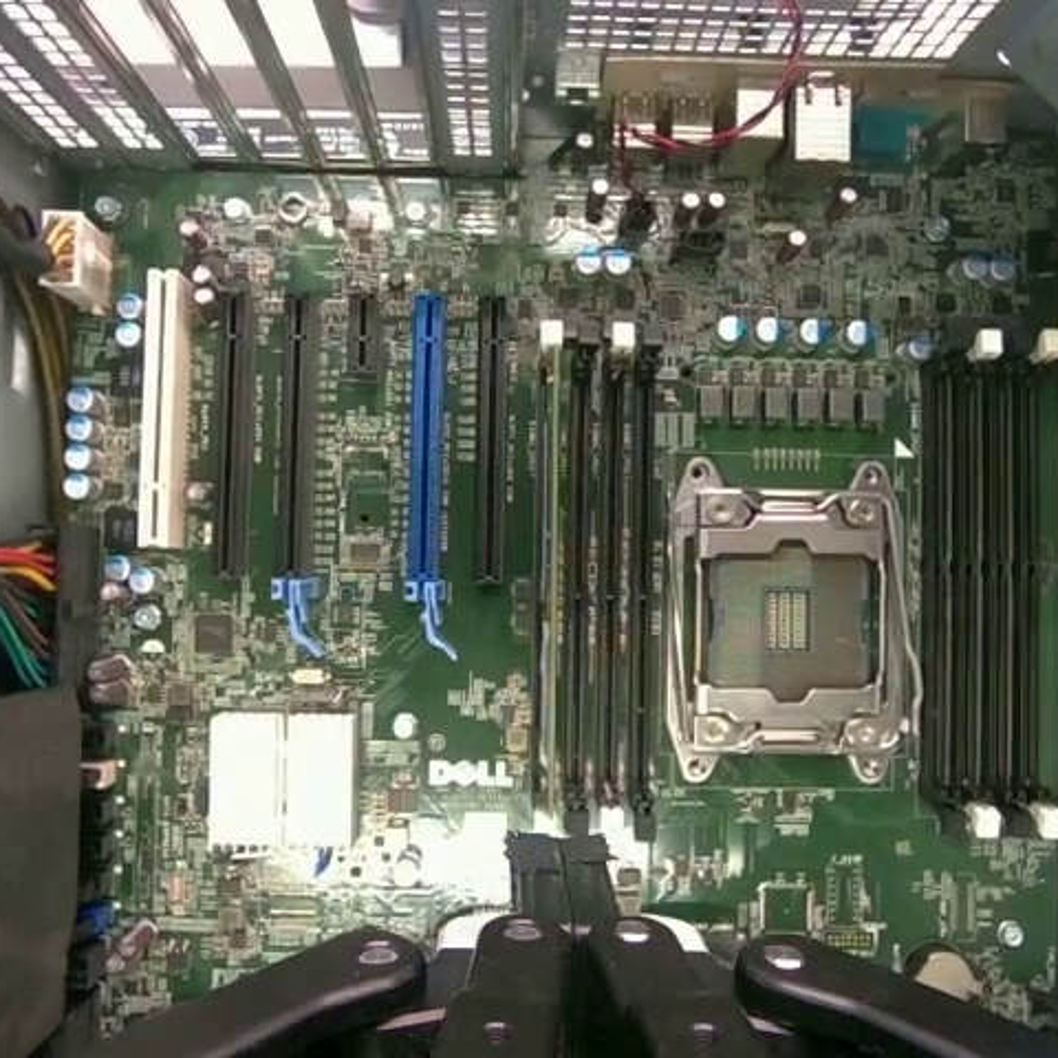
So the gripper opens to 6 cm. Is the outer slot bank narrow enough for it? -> yes
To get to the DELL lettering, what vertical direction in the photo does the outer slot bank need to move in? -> down
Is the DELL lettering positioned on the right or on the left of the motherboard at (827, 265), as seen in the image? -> left
